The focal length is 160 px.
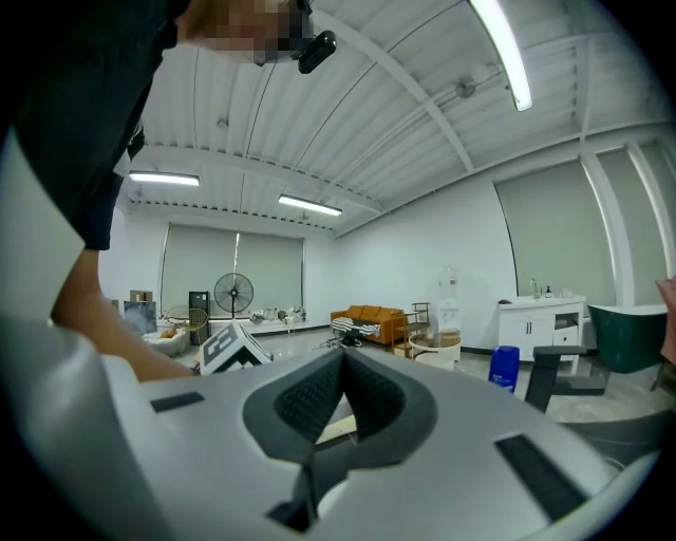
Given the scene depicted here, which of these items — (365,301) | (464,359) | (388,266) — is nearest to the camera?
(464,359)

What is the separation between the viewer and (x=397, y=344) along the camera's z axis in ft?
7.654

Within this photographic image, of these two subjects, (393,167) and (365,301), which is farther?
(365,301)

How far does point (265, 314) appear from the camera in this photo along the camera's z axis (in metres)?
3.616

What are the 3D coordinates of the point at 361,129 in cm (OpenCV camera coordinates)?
(22.7, -168.4, 157.6)

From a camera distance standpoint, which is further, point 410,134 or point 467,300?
point 467,300

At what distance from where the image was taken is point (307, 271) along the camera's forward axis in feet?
14.637

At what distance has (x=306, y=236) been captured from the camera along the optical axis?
14.986 ft

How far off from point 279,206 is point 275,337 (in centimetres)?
303.0

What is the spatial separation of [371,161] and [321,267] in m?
3.227

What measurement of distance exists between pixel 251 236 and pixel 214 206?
3.789 ft

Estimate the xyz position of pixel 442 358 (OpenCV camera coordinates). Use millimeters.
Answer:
(1232, 1137, 1639)

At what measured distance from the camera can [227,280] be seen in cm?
276.7

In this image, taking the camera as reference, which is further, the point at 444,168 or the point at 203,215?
the point at 203,215

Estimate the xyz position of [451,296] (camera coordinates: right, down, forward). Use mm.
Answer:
(1535, 409, 1985)

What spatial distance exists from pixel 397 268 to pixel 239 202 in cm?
370.7

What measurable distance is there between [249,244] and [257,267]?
0.628 meters

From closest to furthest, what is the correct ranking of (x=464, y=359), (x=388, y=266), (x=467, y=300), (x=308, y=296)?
1. (x=464, y=359)
2. (x=467, y=300)
3. (x=388, y=266)
4. (x=308, y=296)

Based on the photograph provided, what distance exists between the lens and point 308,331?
13.305 feet

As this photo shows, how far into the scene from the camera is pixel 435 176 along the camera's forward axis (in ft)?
7.744

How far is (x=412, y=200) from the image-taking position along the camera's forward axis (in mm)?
2812

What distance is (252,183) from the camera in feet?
8.003

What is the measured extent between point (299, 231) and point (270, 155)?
2617 mm
